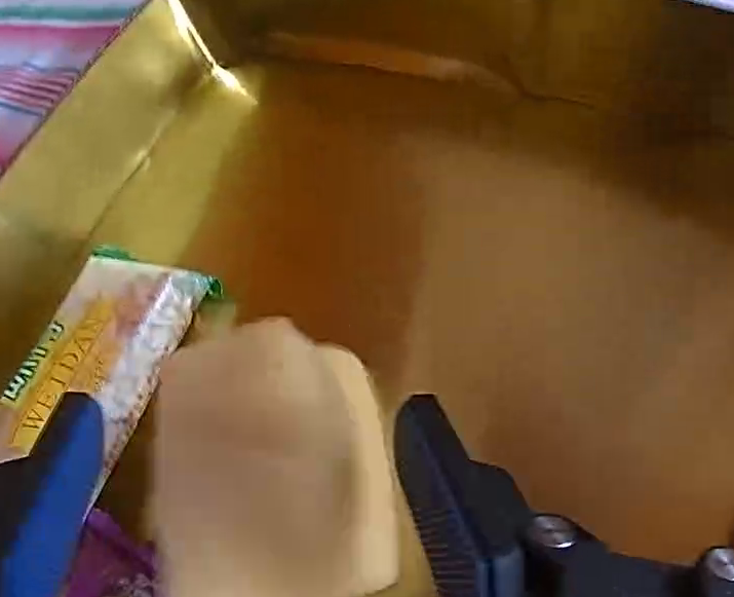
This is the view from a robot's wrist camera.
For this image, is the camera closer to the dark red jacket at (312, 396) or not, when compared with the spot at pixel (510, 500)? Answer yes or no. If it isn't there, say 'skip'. skip
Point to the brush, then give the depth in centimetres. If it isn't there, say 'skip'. skip
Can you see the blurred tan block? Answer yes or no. Yes
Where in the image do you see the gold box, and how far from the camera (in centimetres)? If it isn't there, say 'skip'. (611, 241), 19 cm
